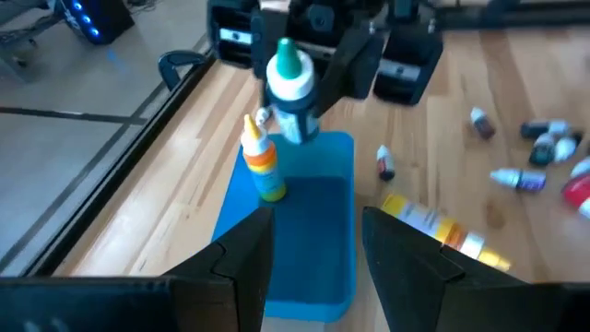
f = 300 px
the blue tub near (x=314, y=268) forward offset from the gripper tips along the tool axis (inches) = 5.9
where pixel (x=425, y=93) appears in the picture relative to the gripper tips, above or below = above
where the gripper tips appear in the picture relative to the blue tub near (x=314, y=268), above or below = above
